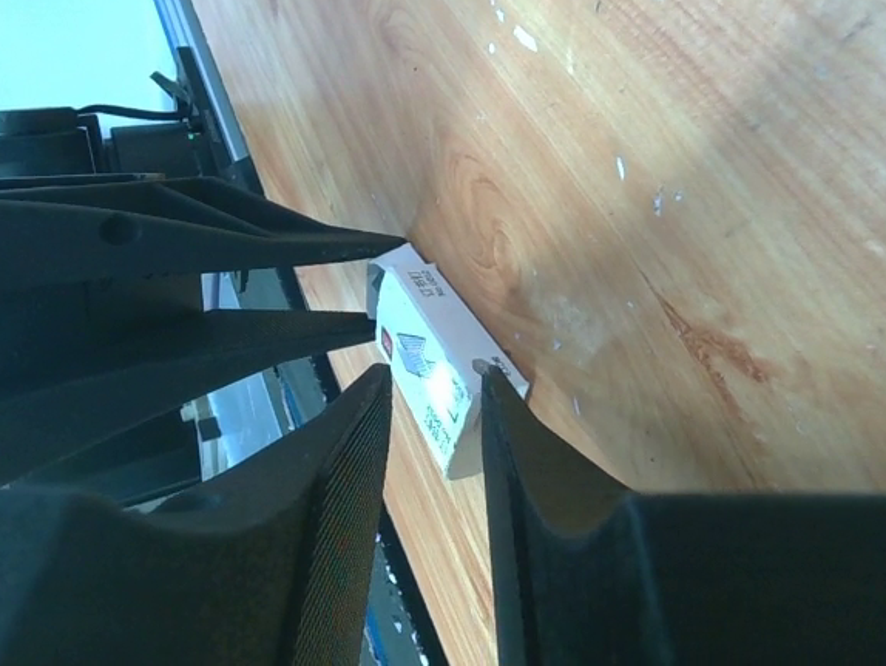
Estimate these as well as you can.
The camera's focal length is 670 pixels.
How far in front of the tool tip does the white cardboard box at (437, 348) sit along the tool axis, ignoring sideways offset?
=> Looks like 1.7 centimeters.
